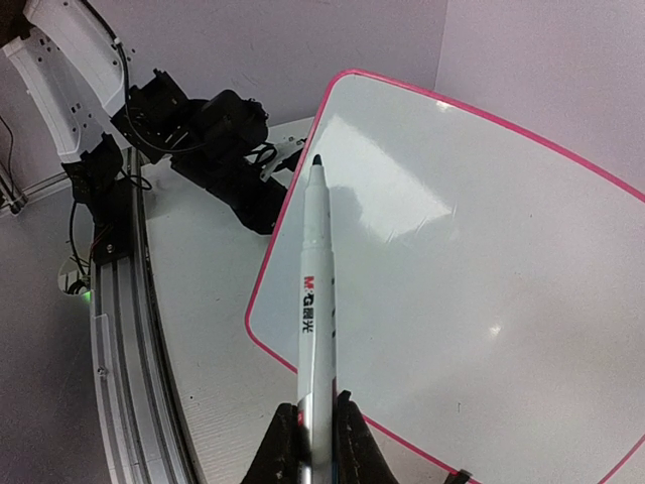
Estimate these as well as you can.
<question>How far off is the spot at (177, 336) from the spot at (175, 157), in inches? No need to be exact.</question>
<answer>8 in or so.</answer>
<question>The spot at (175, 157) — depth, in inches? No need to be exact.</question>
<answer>Depth: 14 in.</answer>
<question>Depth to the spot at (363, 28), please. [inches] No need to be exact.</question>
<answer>That's 26 in.</answer>
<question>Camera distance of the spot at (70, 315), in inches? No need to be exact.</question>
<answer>Estimated at 16 in.</answer>
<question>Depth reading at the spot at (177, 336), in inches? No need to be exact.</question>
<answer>The camera is 16 in from the spot at (177, 336).</answer>
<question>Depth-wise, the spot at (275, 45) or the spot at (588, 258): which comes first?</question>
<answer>The spot at (588, 258) is the nearer one.</answer>
